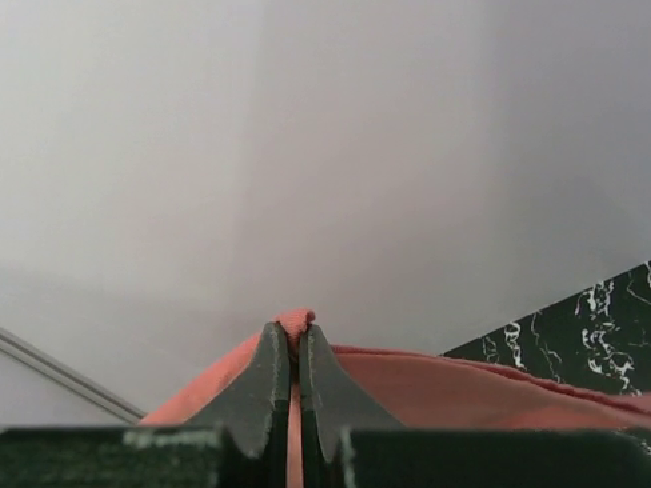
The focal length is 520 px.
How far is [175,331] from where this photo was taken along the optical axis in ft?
3.063

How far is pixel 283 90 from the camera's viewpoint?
2.124 ft

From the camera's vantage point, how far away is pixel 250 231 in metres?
0.785

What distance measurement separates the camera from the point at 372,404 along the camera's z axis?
88mm

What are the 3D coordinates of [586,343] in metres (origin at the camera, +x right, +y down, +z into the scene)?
(0.379, 0.145, 0.769)

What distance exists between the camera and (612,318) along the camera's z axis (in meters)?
0.767

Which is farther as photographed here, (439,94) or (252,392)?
(439,94)

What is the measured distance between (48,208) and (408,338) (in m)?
0.626

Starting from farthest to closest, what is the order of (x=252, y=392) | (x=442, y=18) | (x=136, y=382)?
(x=136, y=382) → (x=442, y=18) → (x=252, y=392)

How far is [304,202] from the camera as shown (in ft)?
2.458

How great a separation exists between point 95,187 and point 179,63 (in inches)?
9.26

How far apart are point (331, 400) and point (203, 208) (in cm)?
70.0

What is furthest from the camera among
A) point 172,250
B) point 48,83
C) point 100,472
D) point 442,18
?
point 172,250

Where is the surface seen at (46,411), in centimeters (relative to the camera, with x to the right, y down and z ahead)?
(-53.6, 32.1, 95.8)

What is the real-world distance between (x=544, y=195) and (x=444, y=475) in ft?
2.490

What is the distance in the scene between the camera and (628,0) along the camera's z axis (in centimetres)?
57.5

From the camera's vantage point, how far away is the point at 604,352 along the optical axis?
739 mm

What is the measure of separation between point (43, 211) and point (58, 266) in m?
0.111

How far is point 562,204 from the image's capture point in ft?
2.417

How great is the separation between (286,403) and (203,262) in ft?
2.491

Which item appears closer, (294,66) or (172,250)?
(294,66)

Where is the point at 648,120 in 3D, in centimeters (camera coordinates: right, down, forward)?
(39.3, -15.0, 65.6)

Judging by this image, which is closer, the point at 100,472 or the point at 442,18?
the point at 100,472
